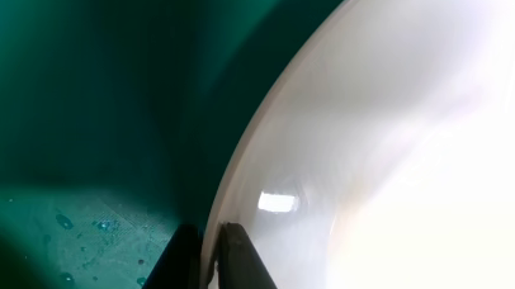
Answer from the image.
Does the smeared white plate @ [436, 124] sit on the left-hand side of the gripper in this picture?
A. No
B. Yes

A

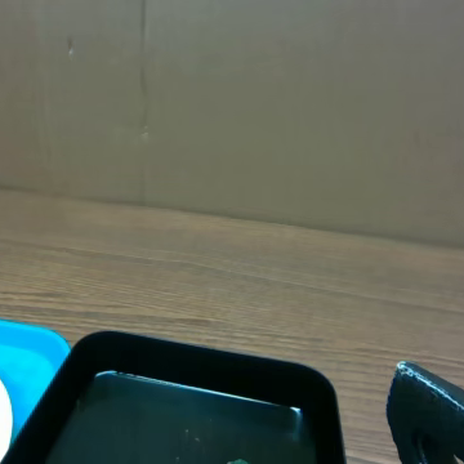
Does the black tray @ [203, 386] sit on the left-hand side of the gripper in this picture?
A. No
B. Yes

A

